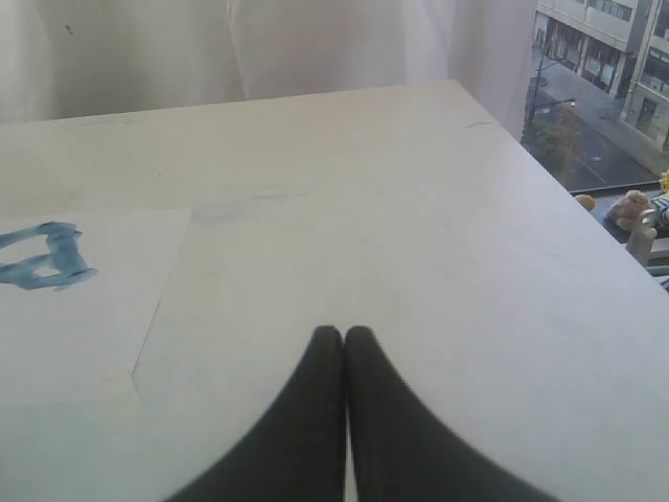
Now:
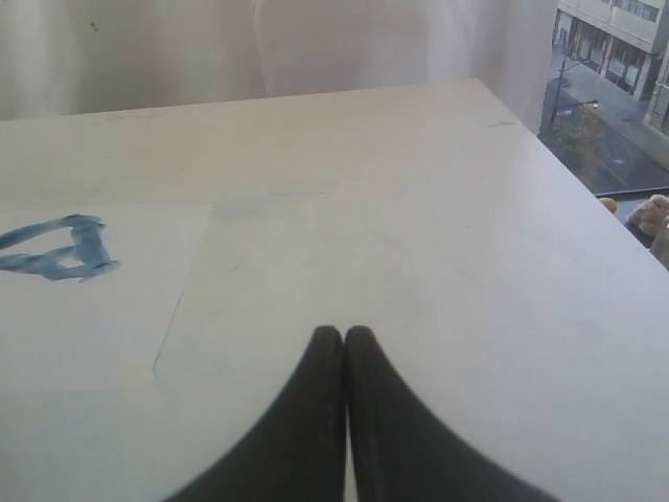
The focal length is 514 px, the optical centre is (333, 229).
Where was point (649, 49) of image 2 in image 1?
[624, 48]
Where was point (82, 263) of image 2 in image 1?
[57, 271]
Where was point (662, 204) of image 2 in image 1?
[638, 199]
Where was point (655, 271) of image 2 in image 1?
[629, 268]
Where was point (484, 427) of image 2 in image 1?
[463, 426]
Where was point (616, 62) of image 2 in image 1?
[591, 61]
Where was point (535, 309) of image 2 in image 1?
[512, 307]
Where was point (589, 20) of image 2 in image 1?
[564, 20]
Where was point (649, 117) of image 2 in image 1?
[625, 115]
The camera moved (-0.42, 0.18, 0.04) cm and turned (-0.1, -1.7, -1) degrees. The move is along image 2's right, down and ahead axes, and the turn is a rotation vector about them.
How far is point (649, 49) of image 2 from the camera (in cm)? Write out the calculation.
Match in image 1: (624, 48)
Lens distortion: small
Corrected for the turn = (624, 48) rotated by (0.1, 1.7, 1) degrees = (648, 49)
Parallax in x = 648 - 649 = -1 px, too small to triangulate
Depth ~ 239.9 cm
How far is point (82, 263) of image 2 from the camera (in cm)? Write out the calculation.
Match in image 1: (57, 271)
Lens distortion: small
Corrected for the turn = (57, 271) rotated by (0.1, 1.7, 1) degrees = (76, 265)
Parallax in x = 76 - 82 = -6 px, too small to triangulate
Depth ~ 42.6 cm
